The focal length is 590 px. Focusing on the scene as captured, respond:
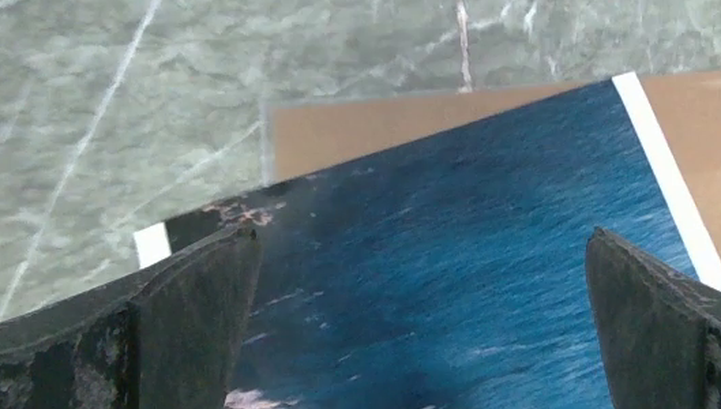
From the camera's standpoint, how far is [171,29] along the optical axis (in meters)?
0.351

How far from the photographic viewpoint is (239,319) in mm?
146

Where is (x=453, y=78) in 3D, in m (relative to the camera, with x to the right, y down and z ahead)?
(0.055, -0.074, 0.340)

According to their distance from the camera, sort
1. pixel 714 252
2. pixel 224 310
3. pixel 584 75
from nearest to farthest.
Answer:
pixel 224 310 < pixel 714 252 < pixel 584 75

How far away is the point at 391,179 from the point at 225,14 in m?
0.140

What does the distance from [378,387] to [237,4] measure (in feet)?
0.757

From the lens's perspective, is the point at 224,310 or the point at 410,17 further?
the point at 410,17

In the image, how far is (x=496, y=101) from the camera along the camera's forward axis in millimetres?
333

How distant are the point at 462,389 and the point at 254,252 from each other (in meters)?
0.187

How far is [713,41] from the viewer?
0.340 m

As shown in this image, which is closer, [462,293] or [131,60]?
[462,293]

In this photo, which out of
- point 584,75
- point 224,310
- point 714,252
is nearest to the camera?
point 224,310

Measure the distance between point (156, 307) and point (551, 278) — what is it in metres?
0.249

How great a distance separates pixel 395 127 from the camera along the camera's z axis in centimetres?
33.2

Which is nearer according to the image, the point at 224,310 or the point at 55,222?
the point at 224,310

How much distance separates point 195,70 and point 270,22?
2.00 inches

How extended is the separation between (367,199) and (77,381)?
243mm

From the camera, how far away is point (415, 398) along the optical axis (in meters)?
0.303

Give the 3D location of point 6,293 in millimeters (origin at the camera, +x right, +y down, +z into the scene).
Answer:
(-176, 44, 324)

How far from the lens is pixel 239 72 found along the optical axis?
0.345m

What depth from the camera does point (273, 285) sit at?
0.316 m

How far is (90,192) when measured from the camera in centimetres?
33.3

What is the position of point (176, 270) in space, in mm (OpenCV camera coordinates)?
(-33, 12, 114)
